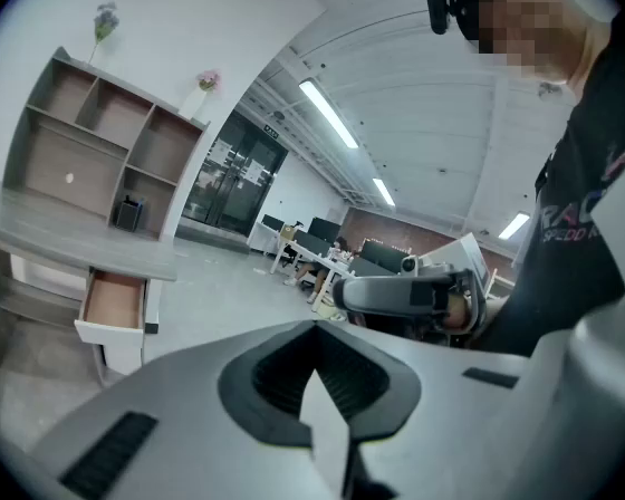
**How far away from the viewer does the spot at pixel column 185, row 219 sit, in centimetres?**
Around 269.8 cm

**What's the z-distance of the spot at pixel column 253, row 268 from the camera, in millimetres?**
Around 2878 mm

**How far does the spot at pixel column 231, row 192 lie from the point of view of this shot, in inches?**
Around 124.1 in

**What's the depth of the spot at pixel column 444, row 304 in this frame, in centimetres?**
Around 12.6 cm

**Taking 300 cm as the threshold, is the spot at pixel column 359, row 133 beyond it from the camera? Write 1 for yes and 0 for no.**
0

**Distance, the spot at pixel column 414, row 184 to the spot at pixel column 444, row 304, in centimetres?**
Around 362.5 cm

